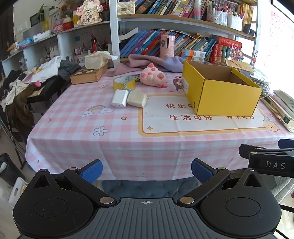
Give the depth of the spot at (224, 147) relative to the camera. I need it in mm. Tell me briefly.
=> The spot at (224, 147) is at a depth of 334 mm.
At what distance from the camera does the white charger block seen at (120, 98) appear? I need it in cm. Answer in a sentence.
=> In this image, the depth of the white charger block seen at (120, 98) is roughly 40.8 cm.
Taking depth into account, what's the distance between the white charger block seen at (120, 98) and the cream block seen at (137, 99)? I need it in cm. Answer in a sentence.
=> The 3D distance between the white charger block seen at (120, 98) and the cream block seen at (137, 99) comes to 5.4 cm.
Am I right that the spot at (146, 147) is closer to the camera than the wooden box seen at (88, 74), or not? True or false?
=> True
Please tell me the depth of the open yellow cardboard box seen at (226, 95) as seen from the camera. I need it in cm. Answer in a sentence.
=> In this image, the depth of the open yellow cardboard box seen at (226, 95) is roughly 35.0 cm.
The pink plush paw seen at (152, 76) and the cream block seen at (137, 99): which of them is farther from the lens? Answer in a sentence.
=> Between the pink plush paw seen at (152, 76) and the cream block seen at (137, 99), the object deeper in the scene is the pink plush paw.
